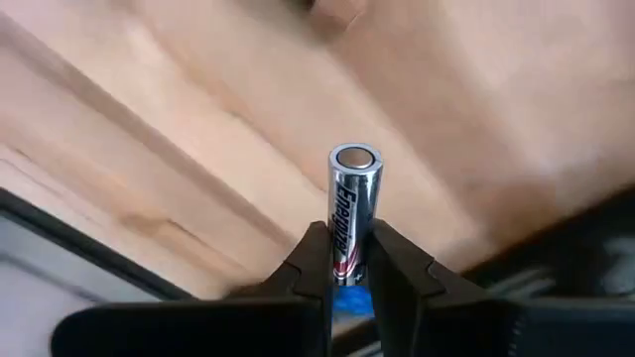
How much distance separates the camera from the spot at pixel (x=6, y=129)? Around 6.6 in.
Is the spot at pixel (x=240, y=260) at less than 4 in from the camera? No.
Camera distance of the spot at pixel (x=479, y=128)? Around 6.7 in.
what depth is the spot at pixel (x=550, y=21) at Around 5.6 in.
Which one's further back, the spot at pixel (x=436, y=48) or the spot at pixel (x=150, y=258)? The spot at pixel (x=150, y=258).
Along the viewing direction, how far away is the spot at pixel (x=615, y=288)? Around 7.7 in.
